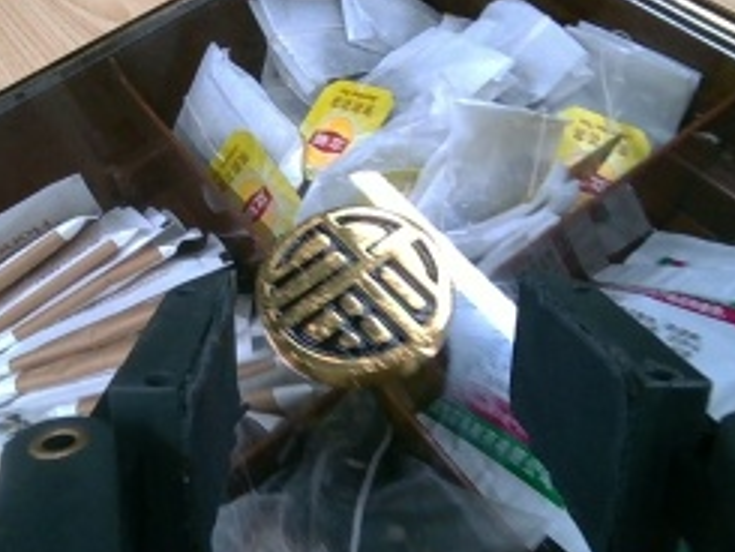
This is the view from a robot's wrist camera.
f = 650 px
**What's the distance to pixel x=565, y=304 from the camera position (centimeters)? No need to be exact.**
Close to 9 centimeters.

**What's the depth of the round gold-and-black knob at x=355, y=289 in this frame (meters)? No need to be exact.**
I'd estimate 0.11 meters.

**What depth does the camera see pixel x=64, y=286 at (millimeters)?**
Roughly 173 millimeters.

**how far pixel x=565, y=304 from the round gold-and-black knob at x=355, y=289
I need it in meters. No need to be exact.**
I get 0.03 meters.

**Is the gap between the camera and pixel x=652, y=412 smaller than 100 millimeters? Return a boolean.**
true

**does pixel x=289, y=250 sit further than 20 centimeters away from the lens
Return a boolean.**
false

